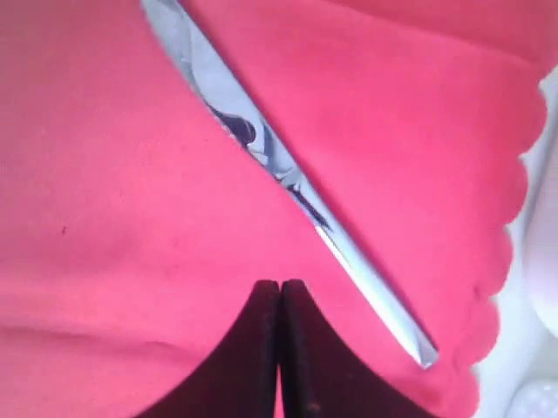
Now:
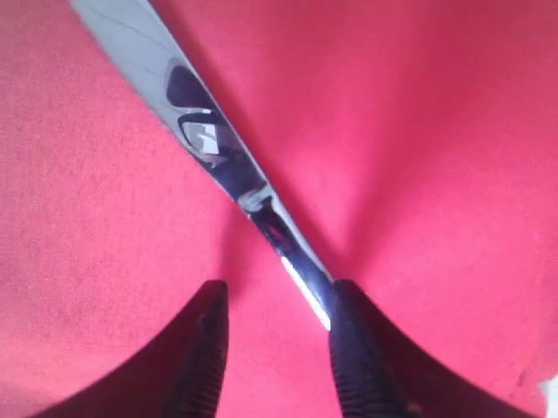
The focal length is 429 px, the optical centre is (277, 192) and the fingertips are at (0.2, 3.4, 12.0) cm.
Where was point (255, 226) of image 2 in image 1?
[295, 202]
